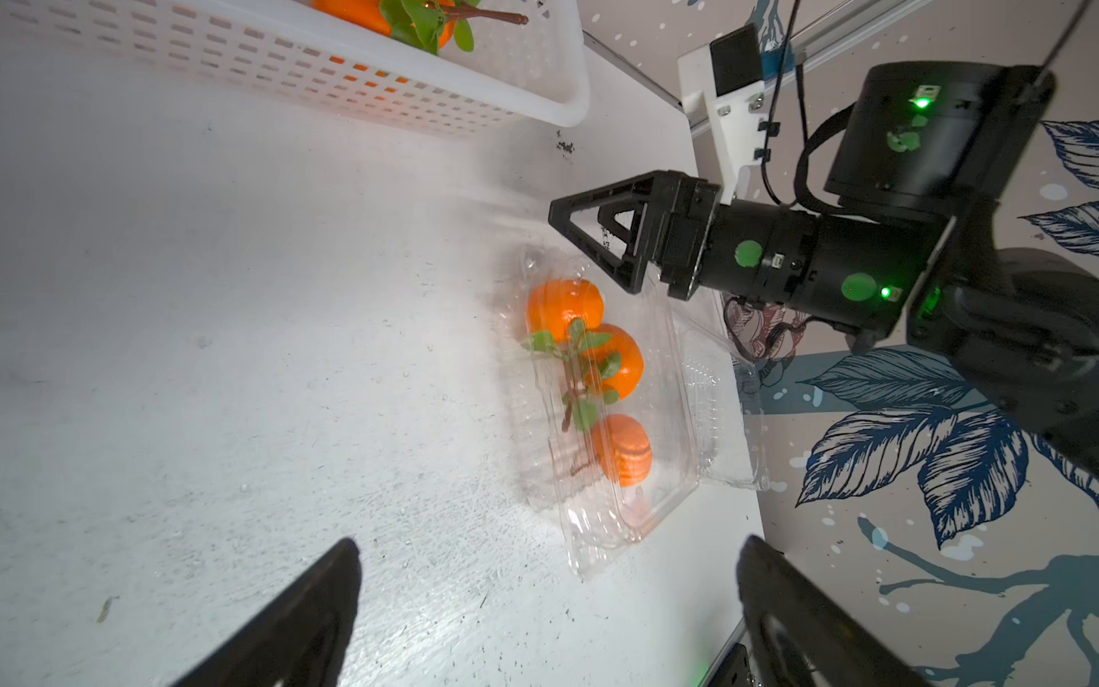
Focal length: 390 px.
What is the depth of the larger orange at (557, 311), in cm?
31.9
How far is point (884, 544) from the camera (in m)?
0.54
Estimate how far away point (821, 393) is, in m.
0.59
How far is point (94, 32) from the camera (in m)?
0.15
